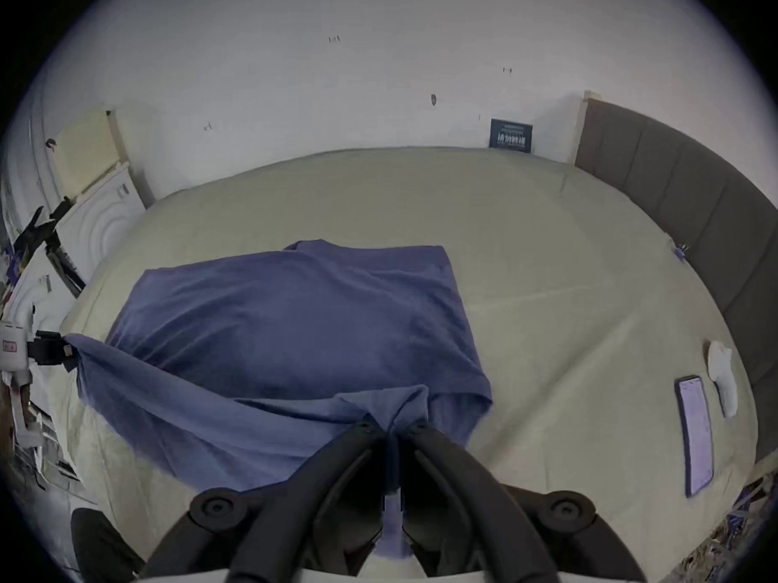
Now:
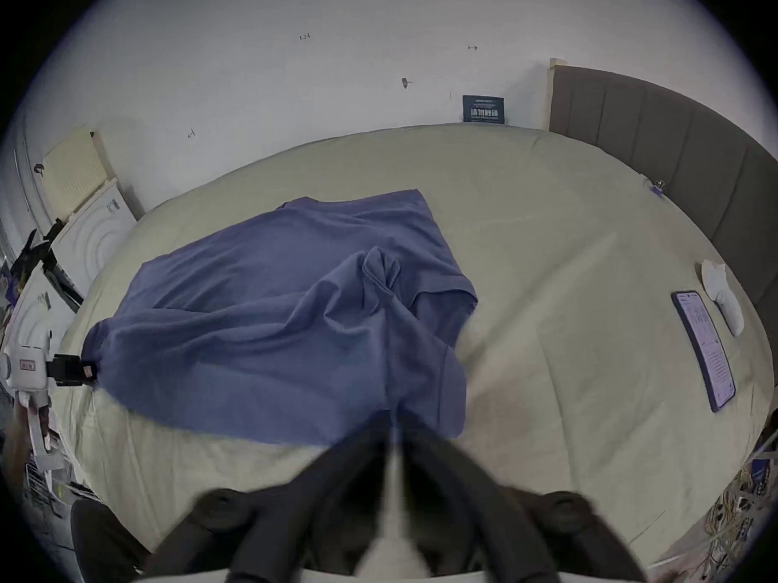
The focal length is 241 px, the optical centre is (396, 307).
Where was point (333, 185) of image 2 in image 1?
[352, 218]
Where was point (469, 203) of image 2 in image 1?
[495, 269]
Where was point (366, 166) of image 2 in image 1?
[388, 197]
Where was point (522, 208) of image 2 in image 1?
[549, 281]
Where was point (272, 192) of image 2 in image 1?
[286, 214]
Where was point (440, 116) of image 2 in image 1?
[466, 137]
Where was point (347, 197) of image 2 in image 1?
[367, 239]
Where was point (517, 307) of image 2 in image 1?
[529, 409]
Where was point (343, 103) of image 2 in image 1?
[368, 114]
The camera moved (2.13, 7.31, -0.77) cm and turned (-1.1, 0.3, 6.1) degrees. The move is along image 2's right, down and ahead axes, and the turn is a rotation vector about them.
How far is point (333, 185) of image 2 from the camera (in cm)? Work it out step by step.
Same point in image 1: (352, 218)
Lens distortion: too large to triangulate
Estimated depth ≈ 39.7 cm
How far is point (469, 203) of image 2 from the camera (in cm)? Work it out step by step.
Same point in image 1: (495, 269)
Lens distortion: too large to triangulate
Estimated depth ≈ 29.8 cm
